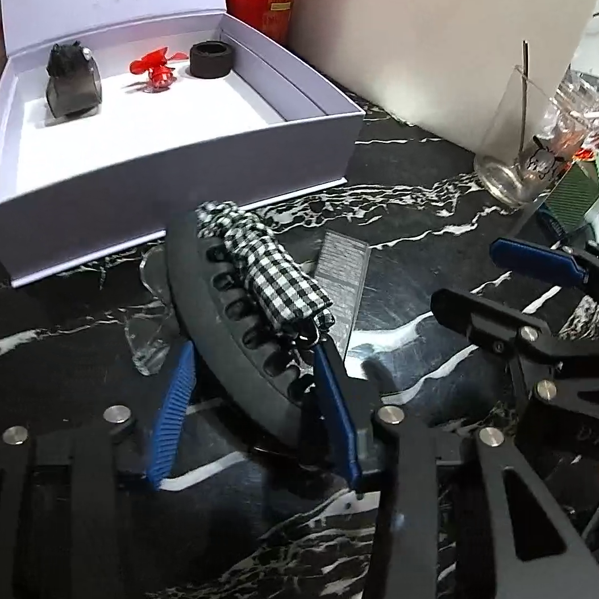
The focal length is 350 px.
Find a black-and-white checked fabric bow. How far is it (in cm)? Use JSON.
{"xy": [291, 298], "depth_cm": 12.7}
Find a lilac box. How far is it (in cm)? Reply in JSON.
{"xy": [104, 192], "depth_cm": 15.2}
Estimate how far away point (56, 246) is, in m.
0.162
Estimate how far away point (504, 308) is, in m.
0.105
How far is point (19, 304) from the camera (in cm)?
16.0
